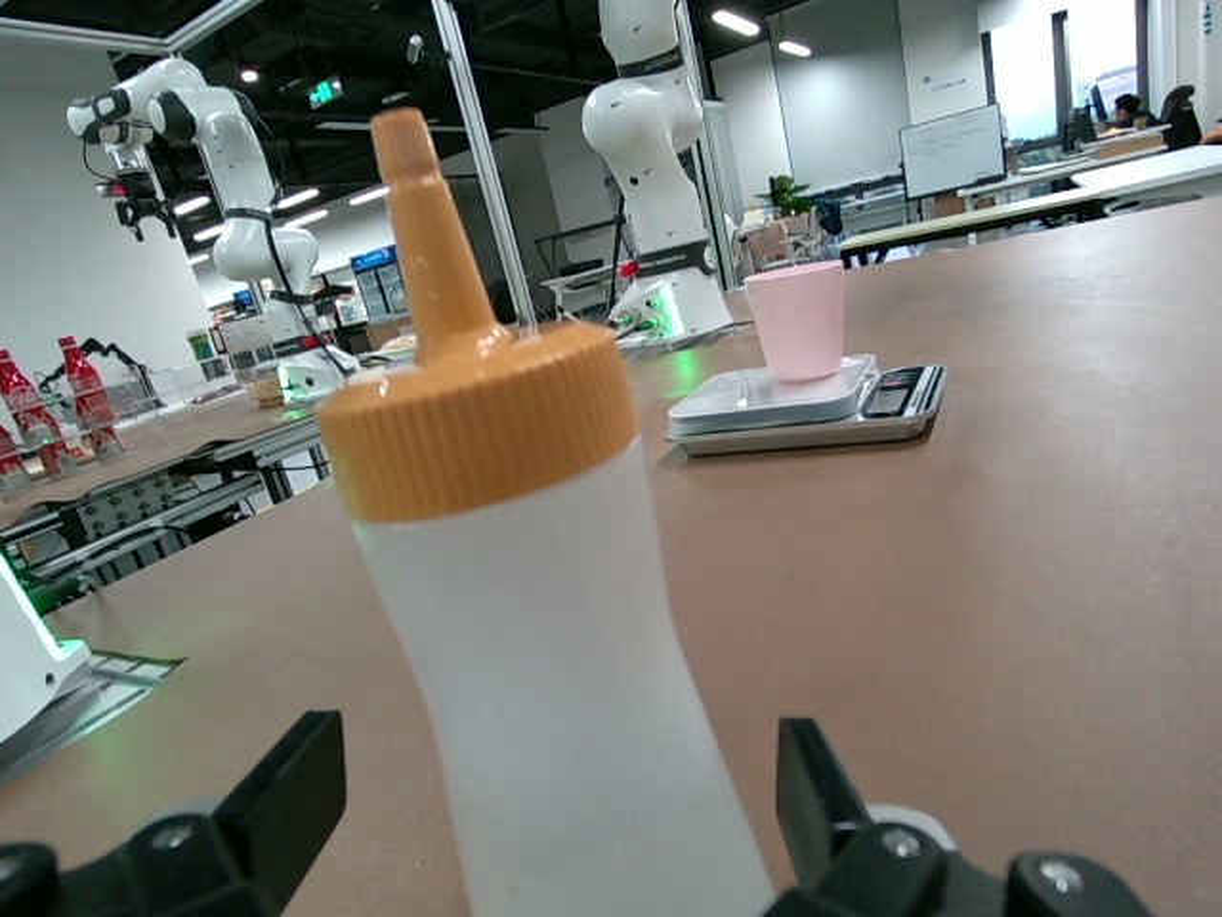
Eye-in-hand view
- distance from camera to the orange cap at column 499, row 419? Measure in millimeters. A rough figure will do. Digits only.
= 103
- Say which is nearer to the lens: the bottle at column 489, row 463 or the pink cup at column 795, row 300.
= bottle
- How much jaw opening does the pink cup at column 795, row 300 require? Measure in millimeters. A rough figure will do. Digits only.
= 63
